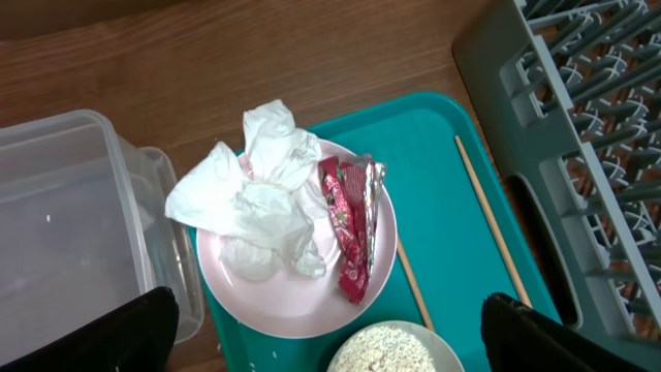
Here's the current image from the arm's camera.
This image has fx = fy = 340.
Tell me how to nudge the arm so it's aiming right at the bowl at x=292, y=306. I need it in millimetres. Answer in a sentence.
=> Adjust 36mm to the left and 166mm down.
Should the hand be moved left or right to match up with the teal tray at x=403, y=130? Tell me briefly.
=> Right, judging by the image.
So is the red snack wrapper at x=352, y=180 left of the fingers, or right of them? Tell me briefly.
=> Right.
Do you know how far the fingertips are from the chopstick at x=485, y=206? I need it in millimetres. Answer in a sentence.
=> It measures 293mm.
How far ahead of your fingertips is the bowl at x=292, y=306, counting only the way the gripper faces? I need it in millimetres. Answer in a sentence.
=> That'd be 162mm.
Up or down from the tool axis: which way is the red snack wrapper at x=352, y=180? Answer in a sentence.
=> It's down.
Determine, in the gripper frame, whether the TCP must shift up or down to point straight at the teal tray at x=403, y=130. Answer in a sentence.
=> Move down.
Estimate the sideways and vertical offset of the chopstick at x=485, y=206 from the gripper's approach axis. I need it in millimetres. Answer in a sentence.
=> It's 158mm to the right and 95mm down in the gripper's frame.
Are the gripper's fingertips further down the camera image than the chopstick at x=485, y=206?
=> Yes.
